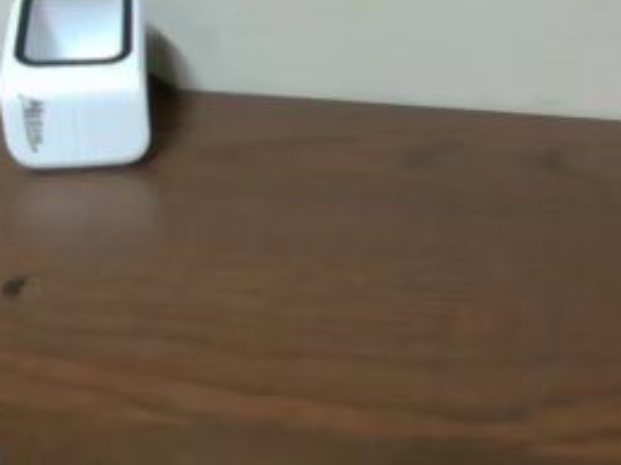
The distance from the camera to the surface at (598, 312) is 38.5 cm.
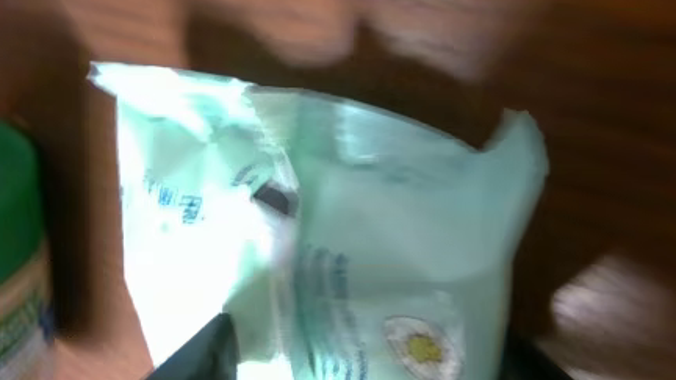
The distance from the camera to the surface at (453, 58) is 7.8 cm.
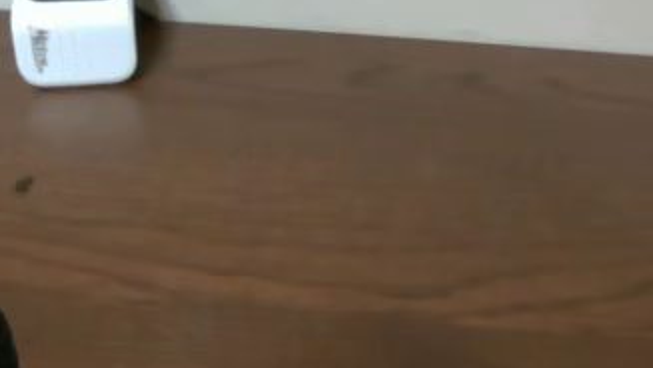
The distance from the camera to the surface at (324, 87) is 51.3 cm.
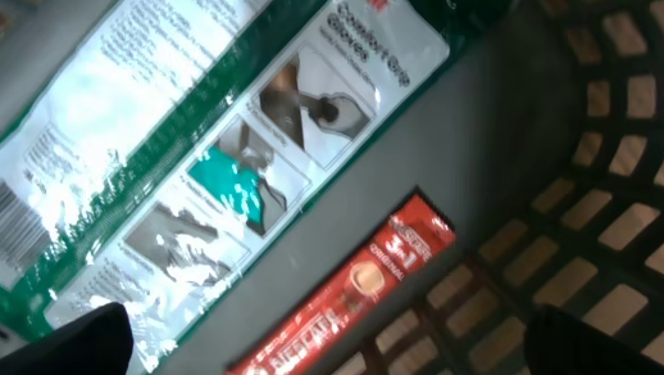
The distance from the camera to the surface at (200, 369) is 24.3 cm.
